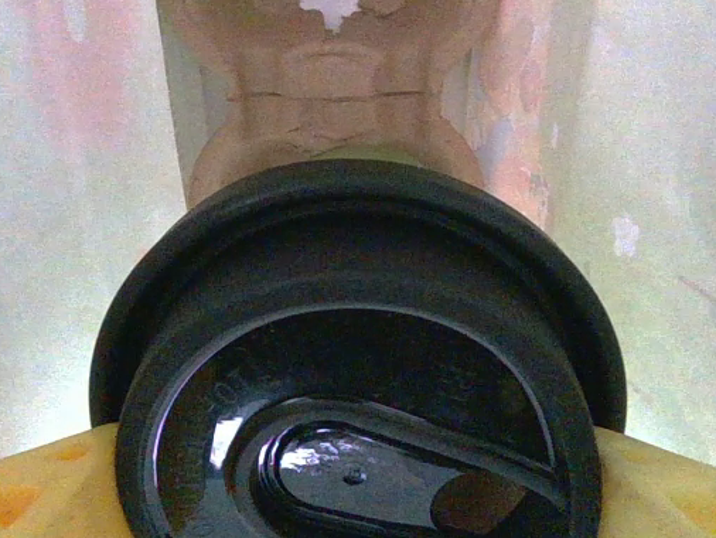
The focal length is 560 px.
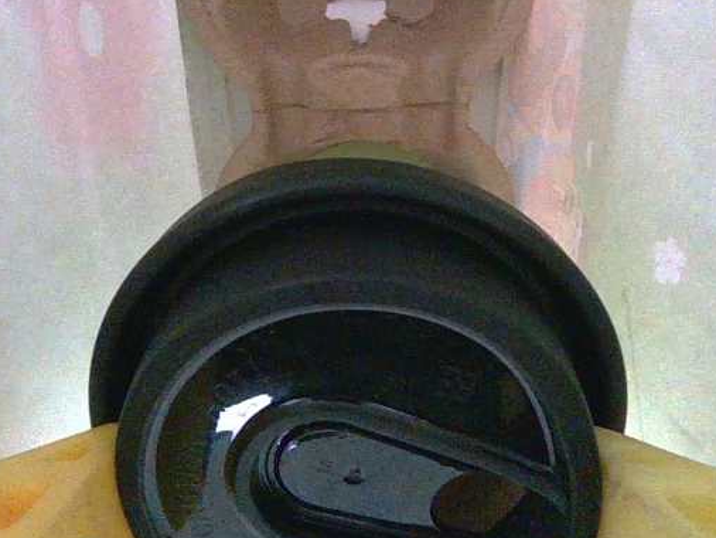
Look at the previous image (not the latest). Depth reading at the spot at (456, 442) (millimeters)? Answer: 80
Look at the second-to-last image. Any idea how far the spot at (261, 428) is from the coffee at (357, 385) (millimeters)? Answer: 15
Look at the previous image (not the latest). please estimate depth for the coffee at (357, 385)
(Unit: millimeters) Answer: 79
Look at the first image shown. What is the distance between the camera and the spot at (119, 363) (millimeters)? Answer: 91
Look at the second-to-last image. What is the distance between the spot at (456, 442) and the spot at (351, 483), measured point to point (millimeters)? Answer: 18
